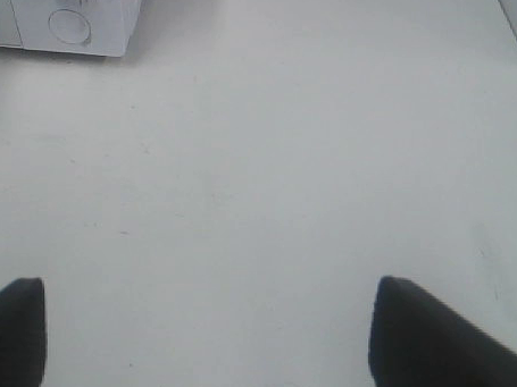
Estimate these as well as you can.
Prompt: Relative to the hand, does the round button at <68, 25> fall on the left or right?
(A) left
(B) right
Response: (A)

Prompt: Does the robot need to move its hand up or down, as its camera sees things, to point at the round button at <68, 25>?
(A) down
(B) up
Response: (B)

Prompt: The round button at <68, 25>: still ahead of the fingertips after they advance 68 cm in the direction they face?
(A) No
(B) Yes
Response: (A)

